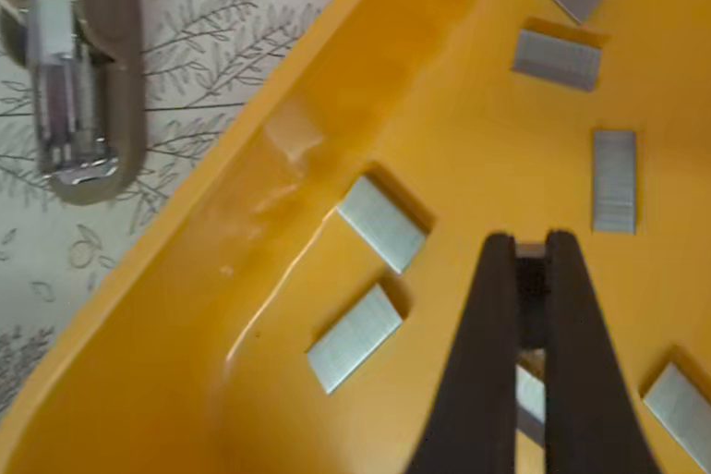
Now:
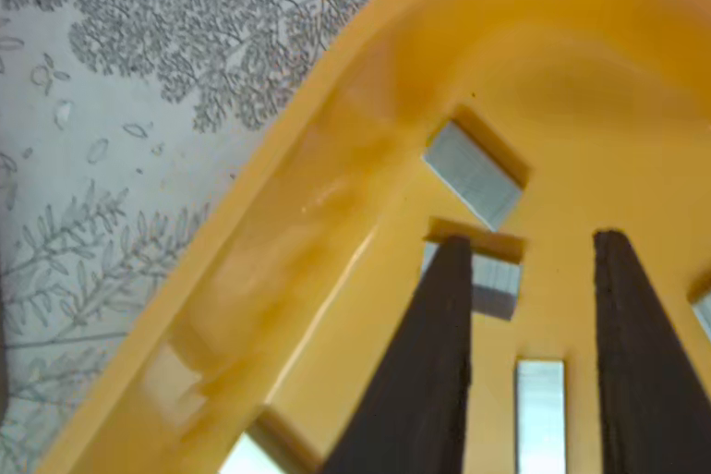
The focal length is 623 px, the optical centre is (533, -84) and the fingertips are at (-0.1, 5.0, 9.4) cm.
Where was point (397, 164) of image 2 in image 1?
out of view
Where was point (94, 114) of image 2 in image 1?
out of view
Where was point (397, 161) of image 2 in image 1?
out of view
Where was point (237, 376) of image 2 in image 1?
[354, 130]
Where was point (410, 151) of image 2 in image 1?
out of view
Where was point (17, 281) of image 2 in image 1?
[158, 57]
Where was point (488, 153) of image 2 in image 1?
out of view
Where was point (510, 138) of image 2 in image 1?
out of view
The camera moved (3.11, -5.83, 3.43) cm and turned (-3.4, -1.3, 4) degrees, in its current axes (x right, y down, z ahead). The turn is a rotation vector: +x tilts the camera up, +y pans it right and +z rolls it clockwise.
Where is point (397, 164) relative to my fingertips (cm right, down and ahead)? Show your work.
Match in image 1: out of view, so can't triangulate
Depth: about 16.9 cm
Right of the camera: about -3.7 cm
Down from the camera: about 6.3 cm
Offset = (right, down, depth) - fingertips = (-3.7, 6.3, 16.9) - (-0.1, 5.0, 9.4) = (-3.6, 1.3, 7.5) cm
Would the fingertips close on that exact spot? no
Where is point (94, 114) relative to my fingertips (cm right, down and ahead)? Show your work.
Match in image 1: out of view, so can't triangulate
Depth: about 18.5 cm
Right of the camera: about -13.1 cm
Down from the camera: about 5.5 cm
Offset = (right, down, depth) - fingertips = (-13.1, 5.5, 18.5) - (-0.1, 5.0, 9.4) = (-13.0, 0.5, 9.1) cm
Would the fingertips close on that exact spot? no
